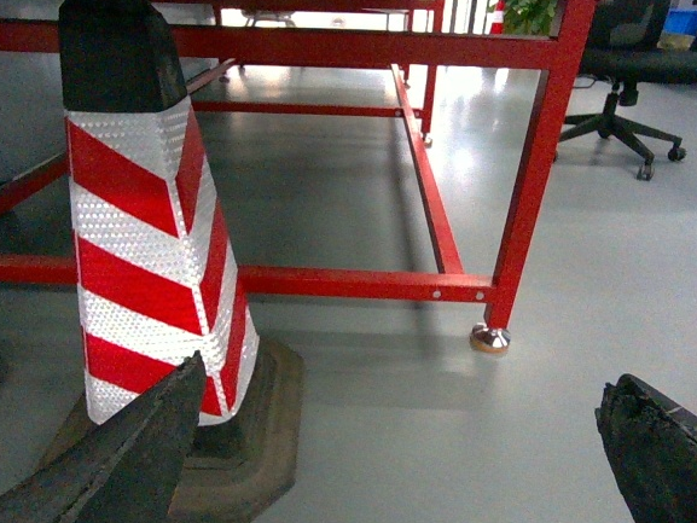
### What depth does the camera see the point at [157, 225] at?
Approx. 54.4 centimeters.

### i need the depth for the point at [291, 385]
Approx. 82.9 centimeters.

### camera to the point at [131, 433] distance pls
Approx. 7.7 centimeters.

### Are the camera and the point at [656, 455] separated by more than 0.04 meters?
Yes.

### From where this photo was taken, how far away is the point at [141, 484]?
Approx. 7.8 centimeters.

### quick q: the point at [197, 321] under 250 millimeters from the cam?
No.

